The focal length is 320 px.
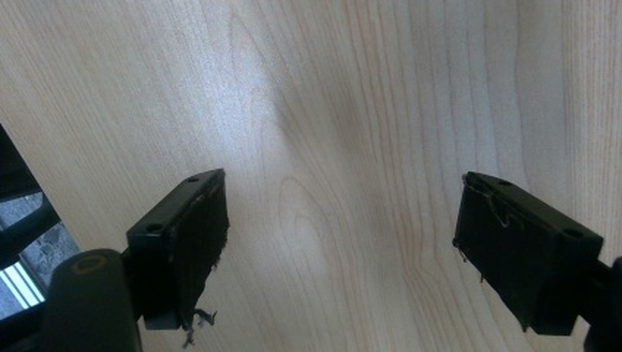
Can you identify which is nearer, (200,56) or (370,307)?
(200,56)

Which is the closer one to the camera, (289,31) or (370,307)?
(289,31)

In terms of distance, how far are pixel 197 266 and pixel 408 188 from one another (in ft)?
0.365

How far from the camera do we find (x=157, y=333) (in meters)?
0.196

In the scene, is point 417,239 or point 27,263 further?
point 27,263

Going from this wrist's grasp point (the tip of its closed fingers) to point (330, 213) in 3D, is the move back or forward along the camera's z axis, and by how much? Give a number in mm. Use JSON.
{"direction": "forward", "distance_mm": 52}

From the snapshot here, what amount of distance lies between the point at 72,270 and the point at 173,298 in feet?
0.066

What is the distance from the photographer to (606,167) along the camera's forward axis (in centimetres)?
15.2

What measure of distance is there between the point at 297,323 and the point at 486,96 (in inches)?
6.26

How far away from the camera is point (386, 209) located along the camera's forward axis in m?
0.163

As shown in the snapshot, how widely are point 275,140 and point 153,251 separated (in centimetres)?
9.3

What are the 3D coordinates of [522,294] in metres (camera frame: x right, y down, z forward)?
(0.050, 0.028, 0.075)

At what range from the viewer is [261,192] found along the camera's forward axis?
161 millimetres

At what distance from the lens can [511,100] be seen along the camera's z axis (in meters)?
0.142

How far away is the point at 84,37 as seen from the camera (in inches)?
5.42

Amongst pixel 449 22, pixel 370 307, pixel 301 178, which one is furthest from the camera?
pixel 370 307

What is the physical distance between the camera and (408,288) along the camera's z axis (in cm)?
18.0

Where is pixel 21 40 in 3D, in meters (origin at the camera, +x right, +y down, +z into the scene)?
(-0.127, -0.059, 0.139)

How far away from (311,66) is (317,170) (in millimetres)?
48

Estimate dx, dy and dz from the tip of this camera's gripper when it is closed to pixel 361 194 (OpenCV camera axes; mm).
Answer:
(17, 3, 48)

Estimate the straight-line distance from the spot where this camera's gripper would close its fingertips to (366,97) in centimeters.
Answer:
5.5

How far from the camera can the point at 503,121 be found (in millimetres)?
145

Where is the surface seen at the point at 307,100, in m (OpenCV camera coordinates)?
(-0.001, -0.034, 0.145)

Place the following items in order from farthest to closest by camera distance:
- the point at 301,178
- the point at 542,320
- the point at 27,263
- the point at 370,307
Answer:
1. the point at 27,263
2. the point at 370,307
3. the point at 301,178
4. the point at 542,320

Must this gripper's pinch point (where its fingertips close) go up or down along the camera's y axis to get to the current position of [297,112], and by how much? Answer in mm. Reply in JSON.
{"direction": "up", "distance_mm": 36}

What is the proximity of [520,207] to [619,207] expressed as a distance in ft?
0.436

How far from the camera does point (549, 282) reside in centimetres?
6.8
